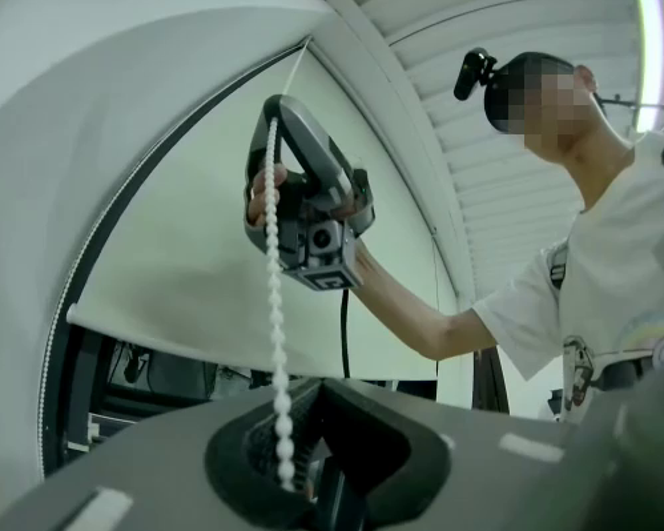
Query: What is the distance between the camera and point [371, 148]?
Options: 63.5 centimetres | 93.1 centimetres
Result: 93.1 centimetres
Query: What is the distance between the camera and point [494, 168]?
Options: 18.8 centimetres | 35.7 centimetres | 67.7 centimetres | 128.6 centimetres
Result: 128.6 centimetres
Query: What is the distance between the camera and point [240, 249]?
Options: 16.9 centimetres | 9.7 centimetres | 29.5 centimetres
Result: 29.5 centimetres
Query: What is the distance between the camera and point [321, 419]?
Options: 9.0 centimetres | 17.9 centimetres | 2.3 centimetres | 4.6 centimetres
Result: 9.0 centimetres
